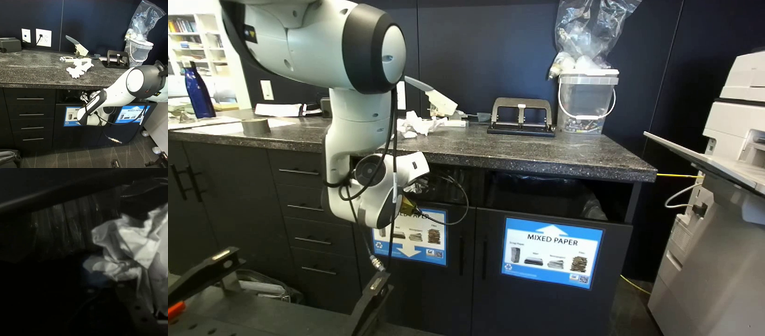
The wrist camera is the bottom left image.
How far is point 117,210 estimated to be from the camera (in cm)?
46.0

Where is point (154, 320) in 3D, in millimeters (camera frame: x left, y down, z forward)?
(-30, 29, 83)

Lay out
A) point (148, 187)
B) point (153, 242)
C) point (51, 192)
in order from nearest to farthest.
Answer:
point (51, 192) → point (153, 242) → point (148, 187)

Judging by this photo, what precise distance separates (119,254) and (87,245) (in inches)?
13.72

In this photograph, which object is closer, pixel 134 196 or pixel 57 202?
pixel 57 202

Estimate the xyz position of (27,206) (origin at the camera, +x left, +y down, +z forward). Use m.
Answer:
(0.027, -0.022, 0.104)

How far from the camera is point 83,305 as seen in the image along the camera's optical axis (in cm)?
11.6

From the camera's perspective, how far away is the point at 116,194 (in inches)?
18.07

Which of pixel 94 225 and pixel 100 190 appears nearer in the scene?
pixel 100 190

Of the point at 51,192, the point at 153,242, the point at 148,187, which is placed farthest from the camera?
the point at 148,187

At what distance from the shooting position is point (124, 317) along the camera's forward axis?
89mm

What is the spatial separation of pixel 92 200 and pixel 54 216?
9.3 centimetres

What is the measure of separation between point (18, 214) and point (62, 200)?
0.079 ft

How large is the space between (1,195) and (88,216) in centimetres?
37.5

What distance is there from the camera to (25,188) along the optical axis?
0.324 feet

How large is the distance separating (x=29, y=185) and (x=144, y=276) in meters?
0.09

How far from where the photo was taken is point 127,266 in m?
0.13

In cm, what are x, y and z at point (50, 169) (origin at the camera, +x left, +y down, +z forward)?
(1.5, -3.9, 9.7)

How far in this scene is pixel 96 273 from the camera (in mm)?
143

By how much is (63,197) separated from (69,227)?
37.4cm

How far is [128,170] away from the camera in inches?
3.66

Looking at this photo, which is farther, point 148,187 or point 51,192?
point 148,187

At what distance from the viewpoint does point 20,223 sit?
330 millimetres
